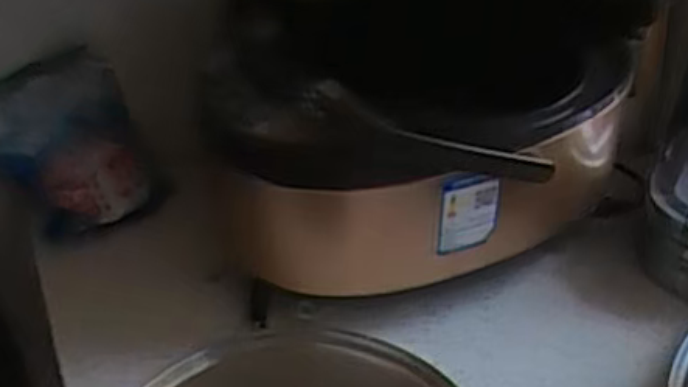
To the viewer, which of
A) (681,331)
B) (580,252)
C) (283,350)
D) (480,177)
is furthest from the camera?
(580,252)

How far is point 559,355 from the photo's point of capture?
637 millimetres

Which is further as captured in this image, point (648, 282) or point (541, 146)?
point (648, 282)

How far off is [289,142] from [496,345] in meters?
0.229

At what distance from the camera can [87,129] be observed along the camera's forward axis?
71.8 cm

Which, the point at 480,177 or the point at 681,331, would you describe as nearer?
the point at 480,177

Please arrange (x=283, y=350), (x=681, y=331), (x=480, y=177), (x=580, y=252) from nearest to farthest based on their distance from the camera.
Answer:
(x=283, y=350), (x=480, y=177), (x=681, y=331), (x=580, y=252)

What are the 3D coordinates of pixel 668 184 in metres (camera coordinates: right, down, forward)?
(0.256, -0.007, 0.679)

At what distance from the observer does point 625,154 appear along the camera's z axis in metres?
0.831

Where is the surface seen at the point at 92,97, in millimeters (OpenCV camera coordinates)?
(-202, -77, 705)

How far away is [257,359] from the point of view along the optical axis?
508 millimetres

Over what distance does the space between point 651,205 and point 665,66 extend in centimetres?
16.3

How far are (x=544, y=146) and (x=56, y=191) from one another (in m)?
0.393

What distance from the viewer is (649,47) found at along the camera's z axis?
743 millimetres

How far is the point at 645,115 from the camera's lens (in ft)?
2.672

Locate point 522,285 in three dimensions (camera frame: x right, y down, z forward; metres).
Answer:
(0.142, 0.073, 0.685)

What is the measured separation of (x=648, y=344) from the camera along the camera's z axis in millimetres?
644

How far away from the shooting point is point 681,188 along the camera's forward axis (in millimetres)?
680

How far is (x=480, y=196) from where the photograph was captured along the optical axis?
584mm

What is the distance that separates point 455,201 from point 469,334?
0.416 ft

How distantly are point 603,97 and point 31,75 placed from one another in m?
0.437

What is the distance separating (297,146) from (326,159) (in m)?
0.020
